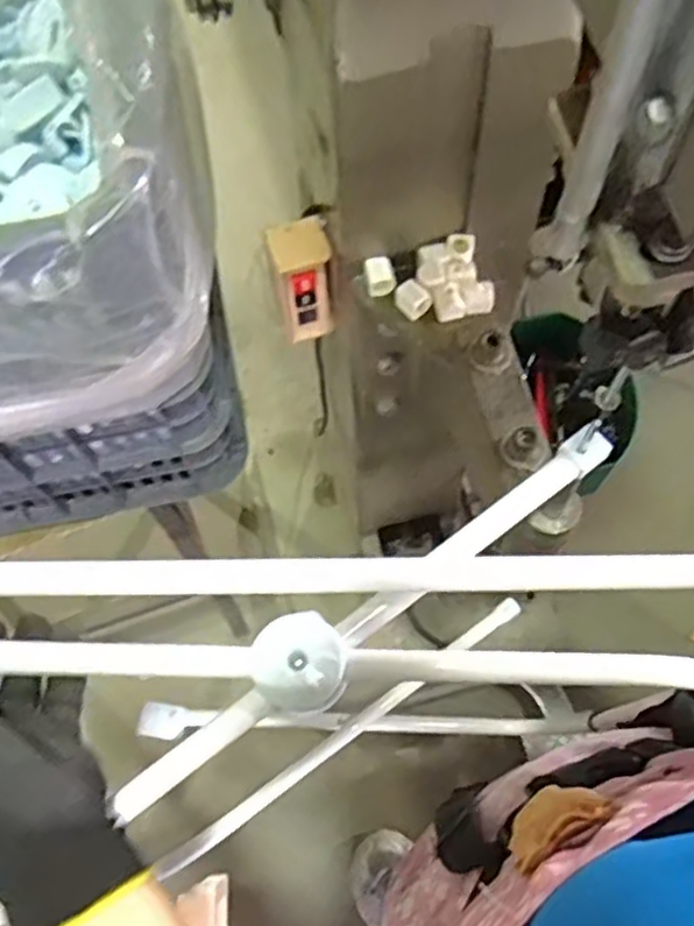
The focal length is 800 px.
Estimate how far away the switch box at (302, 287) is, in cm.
71.2
